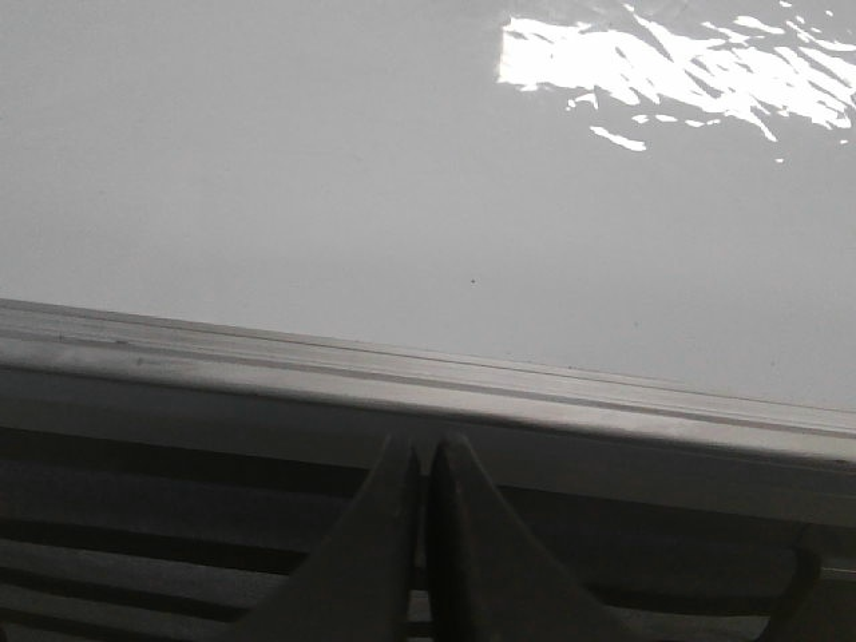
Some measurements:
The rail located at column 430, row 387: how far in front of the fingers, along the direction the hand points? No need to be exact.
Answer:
76mm
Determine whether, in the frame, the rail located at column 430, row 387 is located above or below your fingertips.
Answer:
above
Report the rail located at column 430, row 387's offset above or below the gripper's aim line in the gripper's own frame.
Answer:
down 23mm
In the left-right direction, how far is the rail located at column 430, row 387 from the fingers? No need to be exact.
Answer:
right 2mm
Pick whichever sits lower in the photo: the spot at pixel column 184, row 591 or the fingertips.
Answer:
the spot at pixel column 184, row 591
